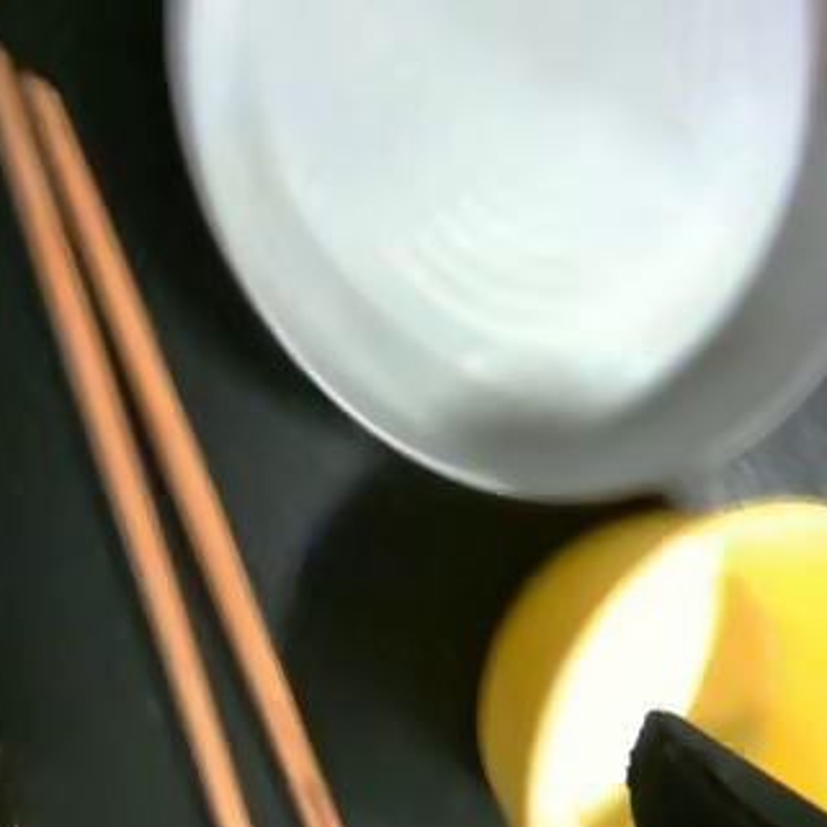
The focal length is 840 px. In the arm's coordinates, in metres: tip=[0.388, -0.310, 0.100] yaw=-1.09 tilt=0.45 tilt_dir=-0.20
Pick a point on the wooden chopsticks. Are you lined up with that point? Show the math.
Wooden chopsticks: at (145, 524)
Going straight down, the gripper lands at: (203, 567)
Gap right in the image ≈ -0.012 m
Gap up in the image ≈ 0.011 m
Image right, in the arm's axes = (cos(yaw), sin(yaw)) = (cos(-1.09), sin(-1.09)) = (0.462, -0.887)
Image up, in the arm's axes = (-sin(yaw), cos(yaw)) = (0.887, 0.462)
Move = gap right × image right + gap up × image up = -0.012 × (0.462, -0.887) + 0.011 × (0.887, 0.462) = (0.004, 0.016) m
New position = tip + move = (0.388, -0.310) + (0.004, 0.016) = (0.392, -0.294) m
Distance to move = √(0.004² + 0.016²) = 0.016 m
Lined up (within 0.02 m)? 0.016 < 0.02, so yes
